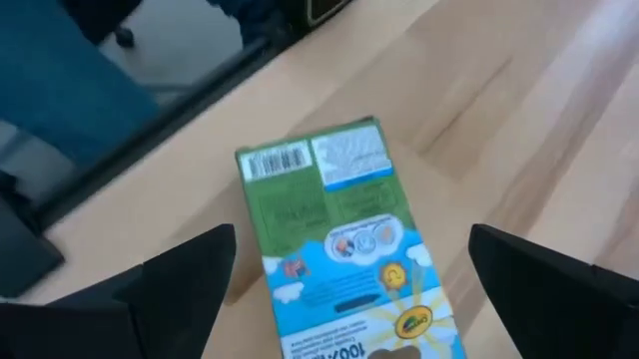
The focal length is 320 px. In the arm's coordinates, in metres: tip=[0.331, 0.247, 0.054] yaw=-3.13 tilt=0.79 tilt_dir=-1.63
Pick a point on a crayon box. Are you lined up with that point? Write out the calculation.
Crayon box: pixel (334, 234)
Going straight down, the gripper lands at: (340, 255)
Error right in the picture ≈ -0.002 m
Error up in the picture ≈ 0.008 m
Picture right, in the arm's axes = (cos(yaw), sin(yaw)) = (cos(-3.13), sin(-3.13)) = (-1.000, -0.012)
Picture up, in the arm's axes = (-sin(yaw), cos(yaw)) = (0.012, -1.000)
Move = error right × picture right + error up × picture up = -0.002 × (-1.000, -0.012) + 0.008 × (0.012, -1.000) = (0.002, -0.008) m
Goal = tip + move = (0.331, 0.247) + (0.002, -0.008) = (0.333, 0.239) m
Length of the move = √(0.002² + (-0.008)²) = 0.008 m
Lined up (within 0.02 m)? 0.008 < 0.02, so yes
